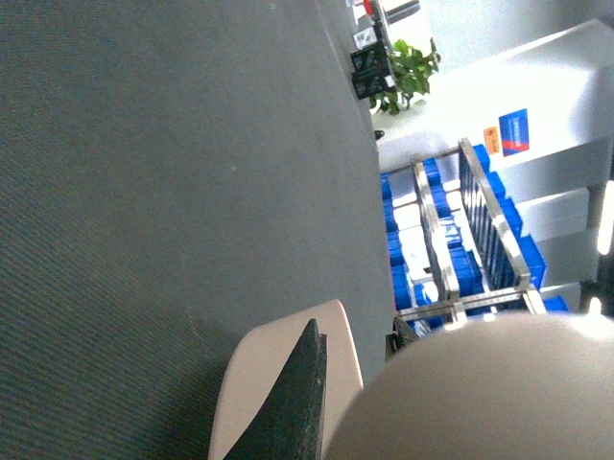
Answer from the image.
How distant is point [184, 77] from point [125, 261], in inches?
6.5 in
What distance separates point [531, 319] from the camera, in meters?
0.085 m
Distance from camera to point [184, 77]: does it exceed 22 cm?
Yes
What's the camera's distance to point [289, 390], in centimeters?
8.0 cm
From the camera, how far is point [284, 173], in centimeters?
45.1 cm
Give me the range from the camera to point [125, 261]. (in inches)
7.6 in
